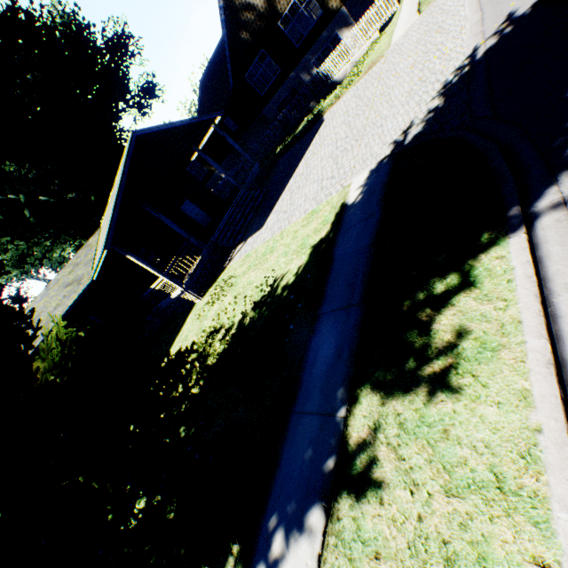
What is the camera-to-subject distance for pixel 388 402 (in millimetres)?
3301

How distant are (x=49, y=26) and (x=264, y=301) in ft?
121

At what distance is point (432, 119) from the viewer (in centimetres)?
639

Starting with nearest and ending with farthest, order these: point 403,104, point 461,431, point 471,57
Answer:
point 461,431 → point 471,57 → point 403,104

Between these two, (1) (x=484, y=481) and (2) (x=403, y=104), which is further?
(2) (x=403, y=104)

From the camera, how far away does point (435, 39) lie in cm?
910

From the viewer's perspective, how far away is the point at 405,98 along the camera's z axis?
27.1 ft

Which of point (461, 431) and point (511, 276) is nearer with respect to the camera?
point (461, 431)

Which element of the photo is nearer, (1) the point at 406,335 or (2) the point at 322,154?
(1) the point at 406,335

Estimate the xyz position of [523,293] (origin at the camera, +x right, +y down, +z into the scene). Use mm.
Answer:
(2406, 94, 2857)

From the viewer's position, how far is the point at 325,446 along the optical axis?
11.9ft

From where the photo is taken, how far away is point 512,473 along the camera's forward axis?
2.19 m

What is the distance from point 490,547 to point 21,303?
6.13 m

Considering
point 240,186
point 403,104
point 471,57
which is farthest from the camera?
point 240,186

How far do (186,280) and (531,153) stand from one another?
12.5 meters

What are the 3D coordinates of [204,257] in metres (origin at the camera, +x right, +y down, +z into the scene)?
(-4.04, -1.33, 14.45)

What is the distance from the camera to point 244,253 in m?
12.5

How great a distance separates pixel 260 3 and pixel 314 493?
1143 inches

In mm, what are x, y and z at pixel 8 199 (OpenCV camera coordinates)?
(-19012, -5848, 19594)

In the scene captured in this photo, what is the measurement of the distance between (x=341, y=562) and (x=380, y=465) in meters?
0.94

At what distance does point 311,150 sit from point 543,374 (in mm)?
13500

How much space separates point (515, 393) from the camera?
8.05 feet

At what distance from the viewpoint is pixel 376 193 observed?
6.29 metres
